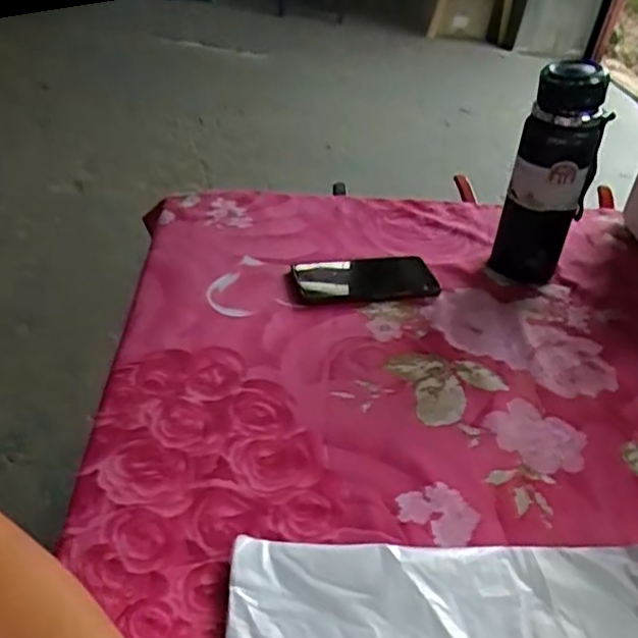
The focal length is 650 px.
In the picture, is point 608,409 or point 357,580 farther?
point 608,409

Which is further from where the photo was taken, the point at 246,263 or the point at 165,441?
the point at 246,263

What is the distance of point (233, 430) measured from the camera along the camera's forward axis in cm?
55.0

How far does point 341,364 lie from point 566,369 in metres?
0.222

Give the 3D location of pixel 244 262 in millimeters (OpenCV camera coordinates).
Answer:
(-86, -65, 744)

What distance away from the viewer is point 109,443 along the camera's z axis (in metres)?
0.536

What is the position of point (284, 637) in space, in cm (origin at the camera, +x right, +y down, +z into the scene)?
(-2.2, 20.1, 41.0)

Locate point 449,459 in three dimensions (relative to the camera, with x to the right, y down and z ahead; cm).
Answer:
(11.0, 11.8, 54.6)

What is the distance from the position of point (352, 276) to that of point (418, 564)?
0.357m

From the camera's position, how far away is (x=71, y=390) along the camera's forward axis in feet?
4.295

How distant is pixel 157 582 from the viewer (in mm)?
438

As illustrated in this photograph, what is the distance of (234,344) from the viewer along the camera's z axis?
63.0 centimetres

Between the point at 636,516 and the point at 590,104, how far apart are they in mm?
392

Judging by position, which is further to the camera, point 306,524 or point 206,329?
point 206,329

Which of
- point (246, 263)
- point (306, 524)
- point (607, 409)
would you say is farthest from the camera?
point (246, 263)

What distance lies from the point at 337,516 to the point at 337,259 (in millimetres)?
356

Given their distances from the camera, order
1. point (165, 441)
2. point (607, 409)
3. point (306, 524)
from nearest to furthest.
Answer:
point (306, 524) → point (165, 441) → point (607, 409)

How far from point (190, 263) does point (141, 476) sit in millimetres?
300

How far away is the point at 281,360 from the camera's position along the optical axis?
2.017 ft

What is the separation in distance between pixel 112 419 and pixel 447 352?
324 mm

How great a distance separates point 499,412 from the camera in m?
0.589

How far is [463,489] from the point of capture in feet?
1.710

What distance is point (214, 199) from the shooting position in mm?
835
